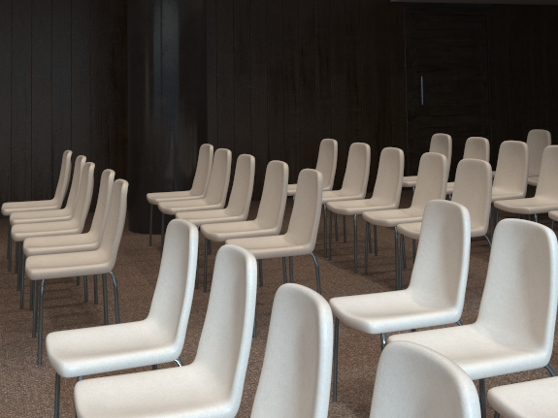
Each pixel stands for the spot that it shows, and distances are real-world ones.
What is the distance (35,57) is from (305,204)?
512 cm

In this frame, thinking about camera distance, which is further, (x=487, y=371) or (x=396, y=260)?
(x=396, y=260)

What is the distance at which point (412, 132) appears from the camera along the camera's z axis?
1117 cm

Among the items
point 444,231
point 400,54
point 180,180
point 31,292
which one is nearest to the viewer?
point 444,231

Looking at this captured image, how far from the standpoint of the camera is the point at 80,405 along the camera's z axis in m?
2.83

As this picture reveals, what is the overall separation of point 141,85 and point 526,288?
556 cm

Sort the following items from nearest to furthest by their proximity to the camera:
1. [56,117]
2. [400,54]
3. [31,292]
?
[31,292] < [56,117] < [400,54]

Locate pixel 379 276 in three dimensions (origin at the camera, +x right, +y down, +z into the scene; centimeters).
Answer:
(74, 48, 649)

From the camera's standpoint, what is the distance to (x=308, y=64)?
10.5m

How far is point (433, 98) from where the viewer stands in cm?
1125

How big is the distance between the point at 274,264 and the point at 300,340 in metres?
4.57

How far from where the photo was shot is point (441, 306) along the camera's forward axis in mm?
3837

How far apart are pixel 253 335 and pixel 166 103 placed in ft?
12.0

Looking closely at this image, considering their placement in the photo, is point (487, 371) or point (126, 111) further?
point (126, 111)

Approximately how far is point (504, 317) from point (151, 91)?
540 centimetres

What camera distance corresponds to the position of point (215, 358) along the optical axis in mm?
3048

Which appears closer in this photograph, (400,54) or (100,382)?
(100,382)

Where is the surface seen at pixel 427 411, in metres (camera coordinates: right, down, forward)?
(0.30, 0.40, 1.86)

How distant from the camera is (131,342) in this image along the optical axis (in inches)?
137

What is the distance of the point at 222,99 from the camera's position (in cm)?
1021

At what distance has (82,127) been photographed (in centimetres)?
967

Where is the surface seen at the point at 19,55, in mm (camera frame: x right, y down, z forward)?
(-2873, -1673, 9316)

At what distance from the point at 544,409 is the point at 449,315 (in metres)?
1.01
